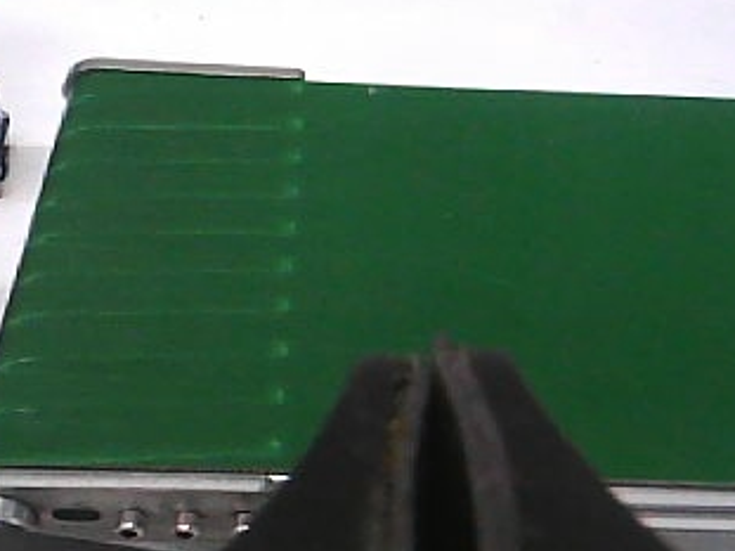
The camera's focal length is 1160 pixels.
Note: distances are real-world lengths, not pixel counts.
> Distance from the spot at pixel (615,72) to the spot at pixel (218,131)?
The distance is about 209 millimetres.
> Depth reading at the spot at pixel (615,72)?
504 millimetres.
> Depth check: which is nearer the camera, the spot at pixel (639,65) or the spot at pixel (41,389)?
It looks like the spot at pixel (41,389) is nearer.
> How much further away from here is the spot at pixel (218,131) than the spot at pixel (530,405)?
Looks like 271 millimetres.
